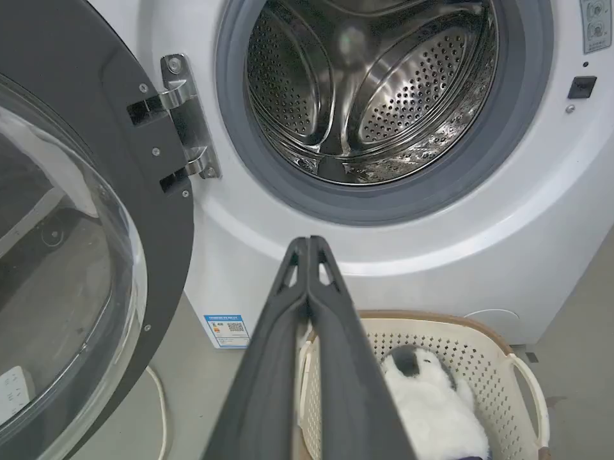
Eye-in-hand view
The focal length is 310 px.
* **sensor-to-pixel (200, 416) distance:** 56.9 cm
* **3D distance between pixel (208, 142) and the basket seen at (531, 383):** 51.5 cm
* **spatial distance pixel (239, 96) to pixel (148, 138):** 11.0 cm
* **pixel (148, 138) depth estimate:** 31.5 cm
* **distance pixel (200, 416) to pixel (603, 21):** 78.7 cm
* **lens-to-basket seen at (531, 383) distance:** 38.9 cm
